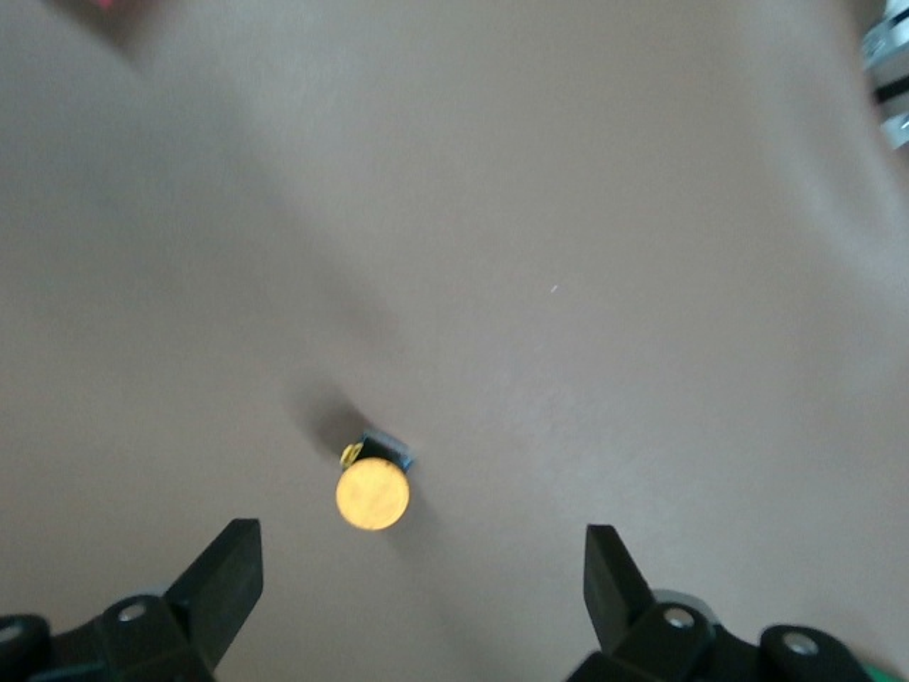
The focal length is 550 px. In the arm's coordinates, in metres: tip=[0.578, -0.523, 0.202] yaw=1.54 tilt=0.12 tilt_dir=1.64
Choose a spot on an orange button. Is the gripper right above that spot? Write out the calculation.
Orange button: at (372, 492)
Spot straight below the gripper: (406, 418)
Offset right in the image ≈ -0.020 m
Offset up in the image ≈ -0.024 m
Image right, in the arm's axes = (cos(yaw), sin(yaw)) = (cos(1.54), sin(1.54)) = (0.031, 1.000)
Image up, in the arm's axes = (-sin(yaw), cos(yaw)) = (-1.000, 0.031)
Move = offset right × image right + offset up × image up = -0.020 × (0.031, 1.000) + (-0.024) × (-1.000, 0.031) = (0.023, -0.021) m
Target = tip + move = (0.578, -0.523) + (0.023, -0.021) = (0.601, -0.544) m
Length of the move = √(0.023² + (-0.021)²) = 0.031 m
Lined up (within 0.02 m)? 0.031 ≥ 0.02, so no
